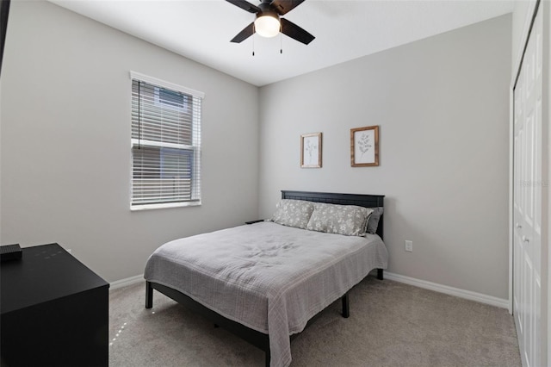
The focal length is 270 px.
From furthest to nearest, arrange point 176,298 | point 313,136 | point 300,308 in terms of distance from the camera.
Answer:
point 313,136, point 176,298, point 300,308

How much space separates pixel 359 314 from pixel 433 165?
174 cm

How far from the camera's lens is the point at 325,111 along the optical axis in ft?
12.4

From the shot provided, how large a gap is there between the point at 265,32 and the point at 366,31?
127cm

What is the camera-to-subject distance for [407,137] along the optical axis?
10.2ft

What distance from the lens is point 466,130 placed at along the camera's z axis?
8.96 feet

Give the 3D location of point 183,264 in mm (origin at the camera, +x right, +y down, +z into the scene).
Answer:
(-729, 640, 2141)

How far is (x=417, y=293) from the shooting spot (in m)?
2.84

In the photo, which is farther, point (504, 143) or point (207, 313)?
point (504, 143)

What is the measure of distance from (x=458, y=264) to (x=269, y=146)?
9.79ft

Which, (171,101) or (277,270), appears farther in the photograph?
(171,101)

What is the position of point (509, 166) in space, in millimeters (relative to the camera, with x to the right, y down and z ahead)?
(2157, -155, 2484)

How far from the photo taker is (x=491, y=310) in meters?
2.47

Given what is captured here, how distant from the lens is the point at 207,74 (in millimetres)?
3787

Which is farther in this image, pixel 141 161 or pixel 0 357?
pixel 141 161

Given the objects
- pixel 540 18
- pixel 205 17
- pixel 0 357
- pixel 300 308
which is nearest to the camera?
pixel 0 357

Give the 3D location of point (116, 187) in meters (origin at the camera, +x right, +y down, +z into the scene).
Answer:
(-1.71, 0.04, 2.90)

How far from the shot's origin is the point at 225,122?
13.3 feet

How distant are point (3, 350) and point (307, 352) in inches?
65.2

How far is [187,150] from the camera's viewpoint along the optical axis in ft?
11.9

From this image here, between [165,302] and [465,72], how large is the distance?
375 centimetres

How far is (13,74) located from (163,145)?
1417 millimetres

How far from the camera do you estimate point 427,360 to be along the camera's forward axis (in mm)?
1794
